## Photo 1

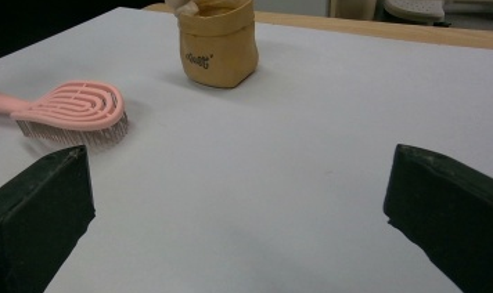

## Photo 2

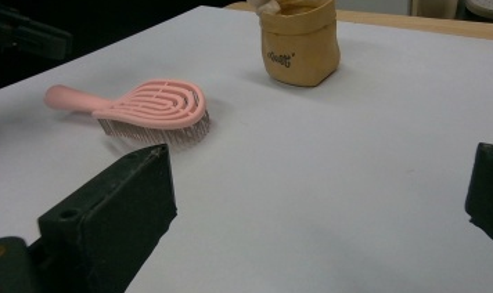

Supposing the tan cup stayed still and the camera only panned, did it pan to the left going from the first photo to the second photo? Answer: yes
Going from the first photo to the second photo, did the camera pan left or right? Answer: left
